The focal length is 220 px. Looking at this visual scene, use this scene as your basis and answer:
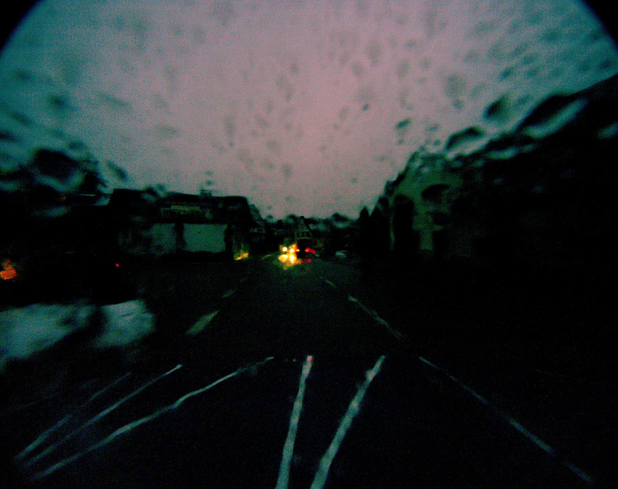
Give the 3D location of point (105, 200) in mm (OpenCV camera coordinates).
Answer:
(-47537, -10801, 50461)

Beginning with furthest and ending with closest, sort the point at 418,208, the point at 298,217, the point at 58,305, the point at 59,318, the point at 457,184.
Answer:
the point at 298,217 > the point at 418,208 > the point at 457,184 > the point at 58,305 > the point at 59,318

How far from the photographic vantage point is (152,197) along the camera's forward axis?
31.2 meters

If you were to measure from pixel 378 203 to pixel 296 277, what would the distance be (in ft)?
116

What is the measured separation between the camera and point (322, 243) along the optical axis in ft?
221

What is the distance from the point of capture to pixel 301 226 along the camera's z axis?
56399 millimetres

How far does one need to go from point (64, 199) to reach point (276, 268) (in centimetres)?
6026

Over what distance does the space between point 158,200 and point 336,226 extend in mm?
54092

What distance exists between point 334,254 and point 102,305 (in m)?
27.6

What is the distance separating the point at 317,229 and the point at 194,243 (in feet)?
153

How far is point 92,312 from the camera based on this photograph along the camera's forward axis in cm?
465

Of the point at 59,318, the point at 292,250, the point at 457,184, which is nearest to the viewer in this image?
the point at 59,318

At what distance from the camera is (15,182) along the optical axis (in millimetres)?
34935

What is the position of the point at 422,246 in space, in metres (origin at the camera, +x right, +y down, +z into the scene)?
(8.84, -0.06, 17.04)

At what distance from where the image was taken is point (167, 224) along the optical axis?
2067cm

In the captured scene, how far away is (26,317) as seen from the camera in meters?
5.04

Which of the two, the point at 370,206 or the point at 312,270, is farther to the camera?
the point at 370,206

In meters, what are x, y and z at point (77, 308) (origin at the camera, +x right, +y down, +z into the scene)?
(-5.37, 1.42, 5.02)

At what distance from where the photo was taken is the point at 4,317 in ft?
16.3

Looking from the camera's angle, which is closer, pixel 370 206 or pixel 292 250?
pixel 370 206

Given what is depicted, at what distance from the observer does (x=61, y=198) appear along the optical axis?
1843 inches

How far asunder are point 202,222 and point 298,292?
713 inches

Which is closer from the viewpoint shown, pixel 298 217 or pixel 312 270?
pixel 312 270
